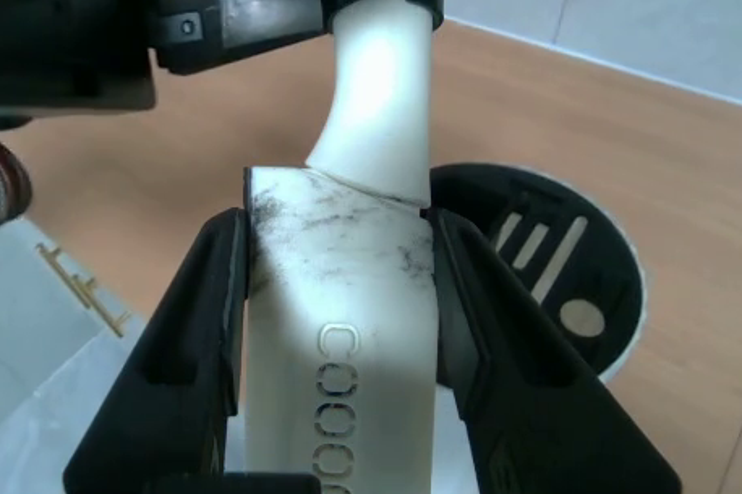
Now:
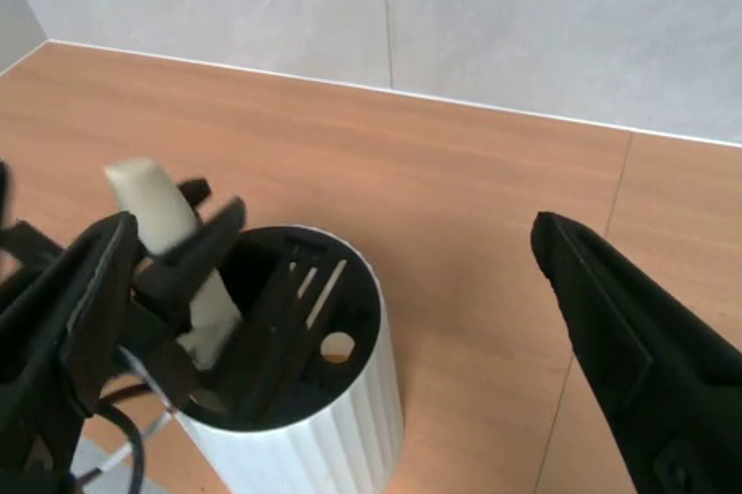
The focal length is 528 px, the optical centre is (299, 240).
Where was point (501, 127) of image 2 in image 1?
[687, 103]
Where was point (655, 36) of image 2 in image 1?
out of view
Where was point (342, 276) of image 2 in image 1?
[575, 235]
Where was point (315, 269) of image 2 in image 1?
[537, 221]
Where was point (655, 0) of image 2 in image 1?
out of view
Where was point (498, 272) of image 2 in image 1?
[670, 266]
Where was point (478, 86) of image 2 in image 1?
[671, 52]
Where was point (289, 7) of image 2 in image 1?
out of view
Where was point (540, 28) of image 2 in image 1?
out of view
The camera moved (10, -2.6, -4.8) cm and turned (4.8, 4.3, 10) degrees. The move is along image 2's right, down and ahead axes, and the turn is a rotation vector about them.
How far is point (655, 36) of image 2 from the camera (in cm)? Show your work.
In image 1: out of view, so can't triangulate
Depth ≈ 53.0 cm
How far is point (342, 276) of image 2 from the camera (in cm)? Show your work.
In image 1: (575, 235)
Lens distortion: small
Without the rotation = (575, 235) rotated by (-4.8, -4.3, -10) degrees = (525, 236)
Shift in x = 525 - 342 = 183 px
Pixels from centre = 525 - 299 = 226 px
Depth = (focal length * move right - pixels from centre * move ahead) / shift = (528 * 10 - 226 * (-4.8)) / 183 = (5280 - (-1084.8)) / 183 = 6364.8 / 183 = 34.8 cm
